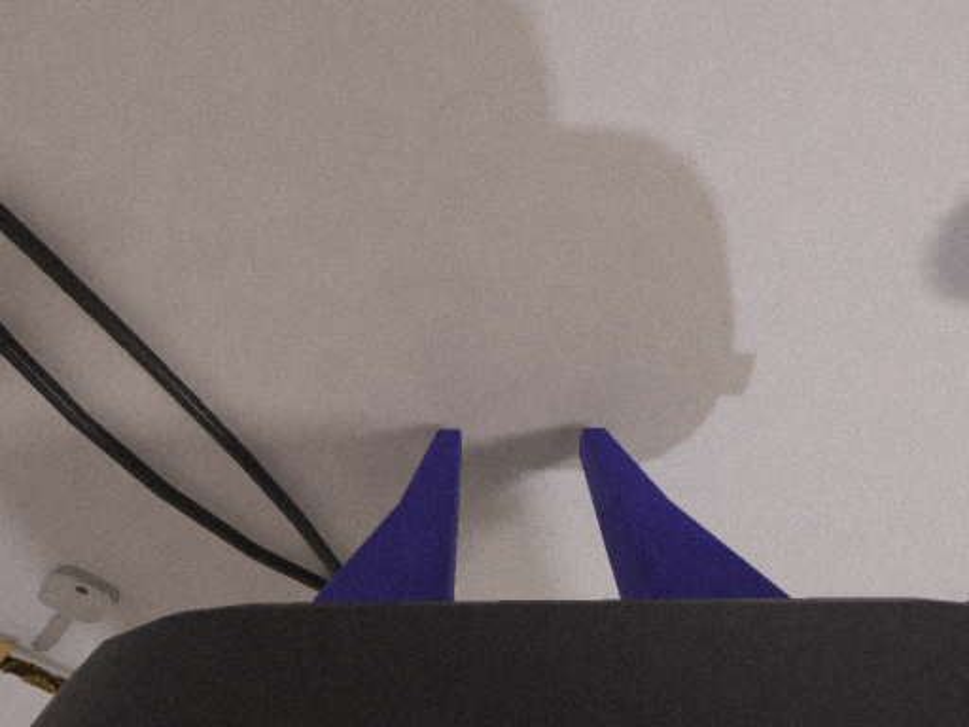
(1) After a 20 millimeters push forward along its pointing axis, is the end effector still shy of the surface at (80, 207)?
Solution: no
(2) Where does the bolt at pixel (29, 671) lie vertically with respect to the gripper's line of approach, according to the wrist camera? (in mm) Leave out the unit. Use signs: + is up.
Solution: -109
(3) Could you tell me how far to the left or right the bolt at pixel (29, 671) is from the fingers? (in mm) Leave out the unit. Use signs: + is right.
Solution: -187
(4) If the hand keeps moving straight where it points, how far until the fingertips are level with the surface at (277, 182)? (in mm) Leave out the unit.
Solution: 6
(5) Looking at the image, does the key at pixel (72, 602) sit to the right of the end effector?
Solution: no
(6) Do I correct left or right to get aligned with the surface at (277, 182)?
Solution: left
